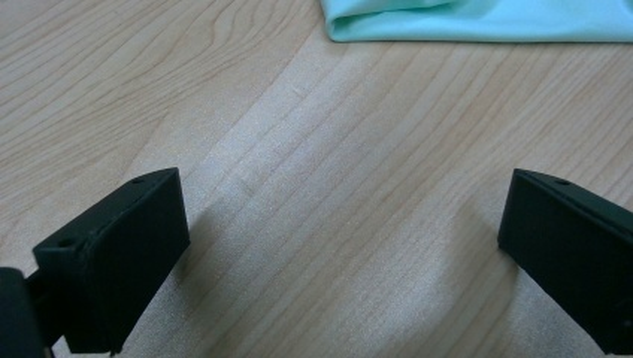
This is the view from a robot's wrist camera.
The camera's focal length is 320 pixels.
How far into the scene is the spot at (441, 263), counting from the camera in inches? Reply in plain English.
Maybe 3.6 inches.

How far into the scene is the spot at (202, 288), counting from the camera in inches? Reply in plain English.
Maybe 3.5 inches.

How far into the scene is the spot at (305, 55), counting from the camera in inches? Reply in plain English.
Maybe 4.8 inches.

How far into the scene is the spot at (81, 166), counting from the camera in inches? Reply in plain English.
Maybe 4.1 inches.

